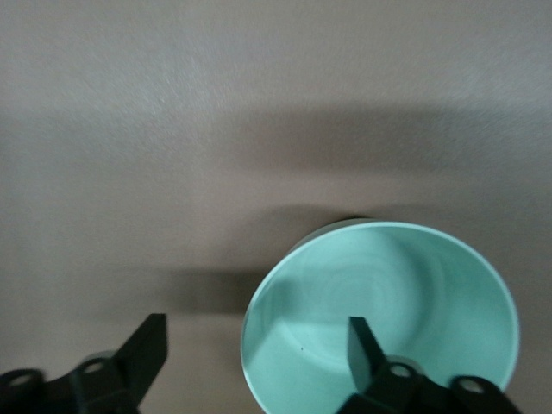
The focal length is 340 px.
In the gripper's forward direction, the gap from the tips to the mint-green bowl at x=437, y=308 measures 1.9 cm.
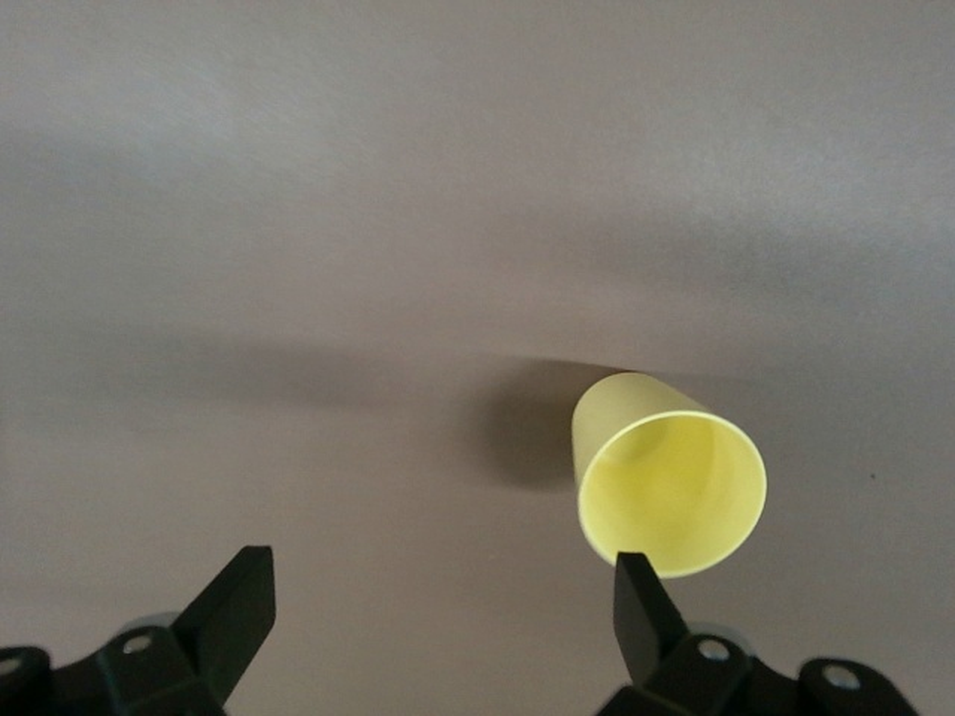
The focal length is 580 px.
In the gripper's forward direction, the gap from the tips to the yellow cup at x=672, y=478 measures 12.3 cm.
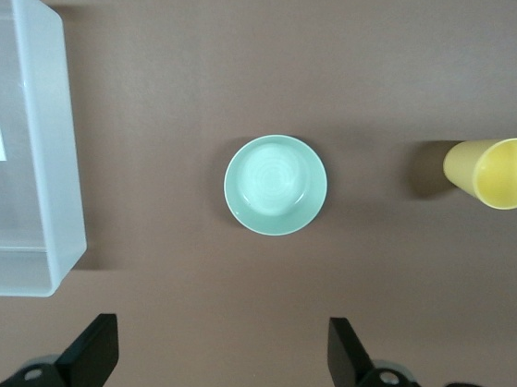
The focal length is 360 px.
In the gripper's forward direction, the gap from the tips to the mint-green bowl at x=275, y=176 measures 30.2 cm.
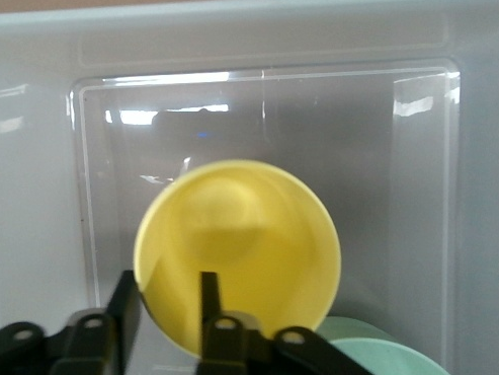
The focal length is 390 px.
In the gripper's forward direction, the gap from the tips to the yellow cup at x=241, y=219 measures 4.6 cm.
